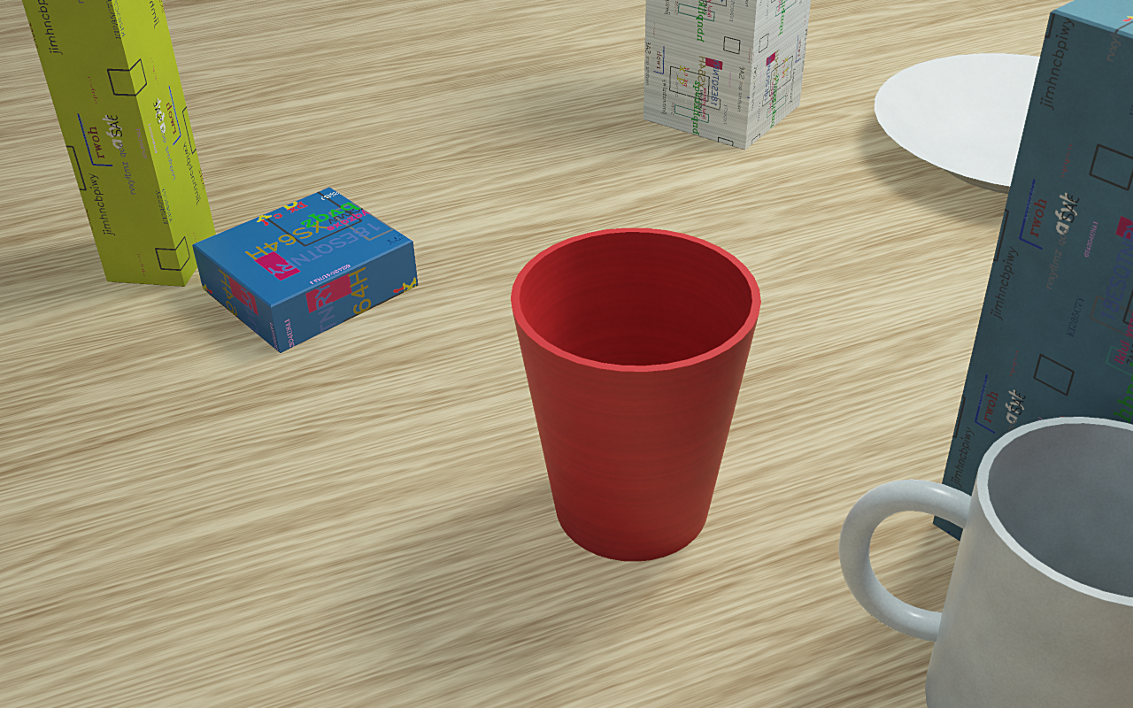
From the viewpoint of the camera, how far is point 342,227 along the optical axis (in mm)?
609

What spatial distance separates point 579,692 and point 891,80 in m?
0.463

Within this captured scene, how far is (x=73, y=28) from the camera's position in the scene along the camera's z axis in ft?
1.764

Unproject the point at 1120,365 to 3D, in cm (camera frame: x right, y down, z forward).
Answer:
(17.2, 0.3, 38.1)

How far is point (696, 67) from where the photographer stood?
709mm

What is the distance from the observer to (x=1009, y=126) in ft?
2.389

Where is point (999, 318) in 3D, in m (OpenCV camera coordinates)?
(0.145, -0.012, 0.410)

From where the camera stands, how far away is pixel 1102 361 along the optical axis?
38.6 cm

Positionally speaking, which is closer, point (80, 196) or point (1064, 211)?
point (1064, 211)

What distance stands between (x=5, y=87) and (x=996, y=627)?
71.8cm

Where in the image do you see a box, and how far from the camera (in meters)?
(305,267), 0.581 meters

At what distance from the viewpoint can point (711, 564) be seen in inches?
18.29

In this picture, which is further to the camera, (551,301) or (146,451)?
(146,451)

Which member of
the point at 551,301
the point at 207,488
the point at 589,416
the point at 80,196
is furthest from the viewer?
the point at 80,196

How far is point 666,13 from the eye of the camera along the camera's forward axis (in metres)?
0.702

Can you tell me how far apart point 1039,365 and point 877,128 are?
14.22 inches

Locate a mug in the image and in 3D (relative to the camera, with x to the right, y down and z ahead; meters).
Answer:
(1007, 595), at (0.125, 0.068, 0.347)

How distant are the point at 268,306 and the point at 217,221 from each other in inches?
5.25

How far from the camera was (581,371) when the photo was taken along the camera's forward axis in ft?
1.310
